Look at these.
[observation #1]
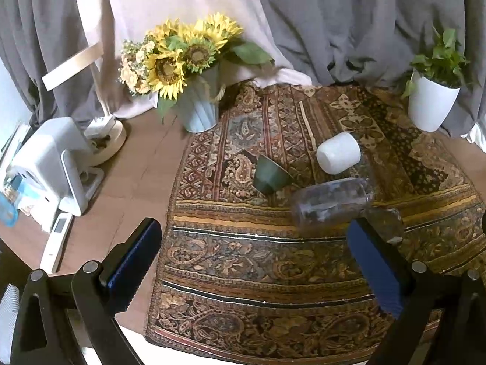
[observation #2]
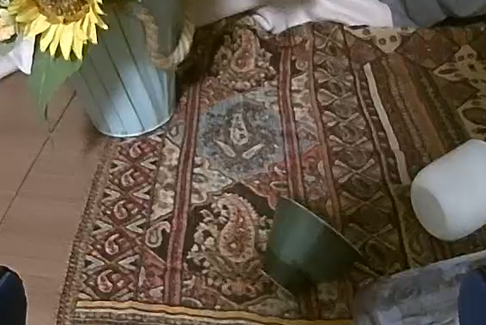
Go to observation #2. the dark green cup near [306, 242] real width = 61 millimetres
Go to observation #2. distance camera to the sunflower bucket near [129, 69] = 492 millimetres
